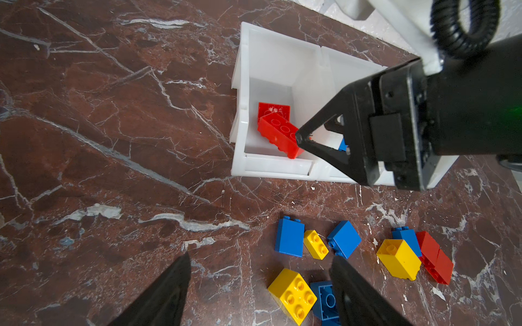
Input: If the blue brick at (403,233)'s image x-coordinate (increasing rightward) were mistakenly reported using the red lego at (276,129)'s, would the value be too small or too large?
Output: Too small
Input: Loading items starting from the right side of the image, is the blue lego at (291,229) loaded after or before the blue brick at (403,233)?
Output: After
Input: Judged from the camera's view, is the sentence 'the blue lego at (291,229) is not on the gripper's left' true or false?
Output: True
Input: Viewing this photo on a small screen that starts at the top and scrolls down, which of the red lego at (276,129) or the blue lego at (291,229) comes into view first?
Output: The red lego
